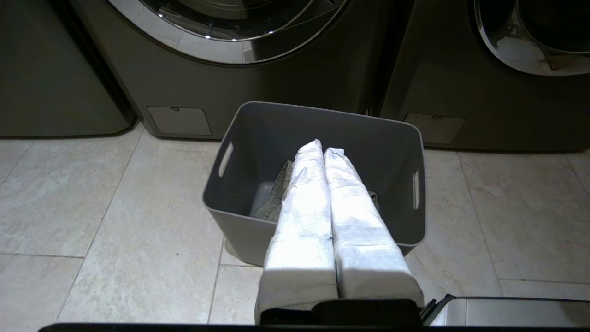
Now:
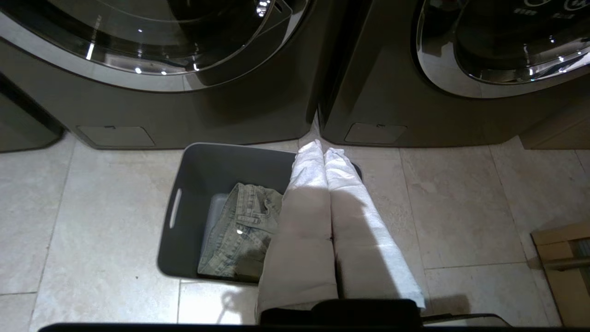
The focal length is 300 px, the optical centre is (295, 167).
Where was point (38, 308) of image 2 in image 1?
[82, 273]
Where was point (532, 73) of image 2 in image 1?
out of view
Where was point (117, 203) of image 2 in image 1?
[169, 184]
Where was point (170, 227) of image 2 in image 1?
[219, 175]
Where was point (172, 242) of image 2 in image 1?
[218, 191]
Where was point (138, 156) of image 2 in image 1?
[195, 146]
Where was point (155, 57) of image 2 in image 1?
[224, 25]
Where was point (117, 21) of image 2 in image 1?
out of view
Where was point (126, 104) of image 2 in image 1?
[192, 81]
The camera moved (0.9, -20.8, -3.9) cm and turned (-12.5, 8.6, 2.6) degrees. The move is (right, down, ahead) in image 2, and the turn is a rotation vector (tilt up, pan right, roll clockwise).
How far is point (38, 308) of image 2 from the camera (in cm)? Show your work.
Same point in image 1: (82, 273)
Lens distortion: small
Without the rotation = (82, 273) rotated by (12.5, -8.6, -2.6) degrees = (26, 223)
Disparity in y = 223 − 308 = -85 px
Pixels from centre = 223 − 167 = 56 px
Depth = (focal length × move down − pixels from centre × move ahead) ÷ disparity = (300 × (-20.8) − 56 × (-3.9)) ÷ (-85) = (-6240 − (-218.4)) ÷ (-85) = -6021.6 ÷ (-85) = 70.8 cm
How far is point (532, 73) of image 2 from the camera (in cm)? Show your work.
Same point in image 1: out of view, so can't triangulate
Depth by eye ≈ 65.1 cm
